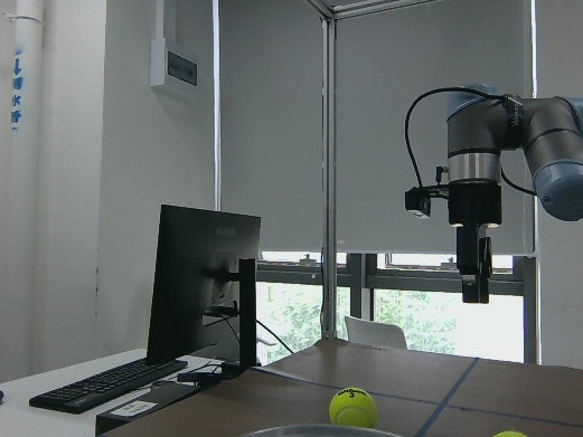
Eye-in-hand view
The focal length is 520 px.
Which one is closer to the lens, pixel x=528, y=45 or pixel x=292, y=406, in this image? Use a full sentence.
In the depth comparison of pixel x=528, y=45 and pixel x=292, y=406, the closer one is pixel x=292, y=406.
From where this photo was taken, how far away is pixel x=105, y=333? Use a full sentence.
In this image, the depth of pixel x=105, y=333 is roughly 2.31 m.
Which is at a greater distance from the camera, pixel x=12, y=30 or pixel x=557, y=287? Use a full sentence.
Of pixel x=12, y=30 and pixel x=557, y=287, the camera is farther from pixel x=12, y=30.
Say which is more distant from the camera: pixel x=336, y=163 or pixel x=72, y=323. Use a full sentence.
Looking at pixel x=336, y=163 and pixel x=72, y=323, the one further back is pixel x=72, y=323.
